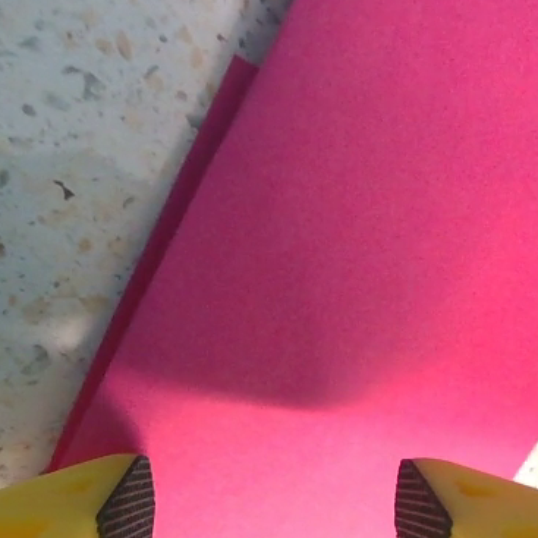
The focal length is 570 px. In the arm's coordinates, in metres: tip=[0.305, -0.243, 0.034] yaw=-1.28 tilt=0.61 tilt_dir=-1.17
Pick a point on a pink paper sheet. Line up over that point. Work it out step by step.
Pink paper sheet: pixel (483, 123)
Going straight down, the gripper lands at: (223, 428)
Offset right in the image ≈ 0.054 m
Offset up in the image ≈ 0.051 m
Image right, in the arm's axes = (cos(yaw), sin(yaw)) = (cos(-1.28), sin(-1.28)) = (0.287, -0.958)
Image up, in the arm's axes = (-sin(yaw), cos(yaw)) = (0.958, 0.287)
Move = offset right × image right + offset up × image up = 0.054 × (0.287, -0.958) + 0.051 × (0.958, 0.287) = (0.064, -0.037) m
New position = tip + move = (0.305, -0.243) + (0.064, -0.037) = (0.369, -0.280) m
Length of the move = √(0.064² + (-0.037)²) = 0.074 m
Already lined up (within 0.02 m)? 0.074 ≥ 0.02, so no
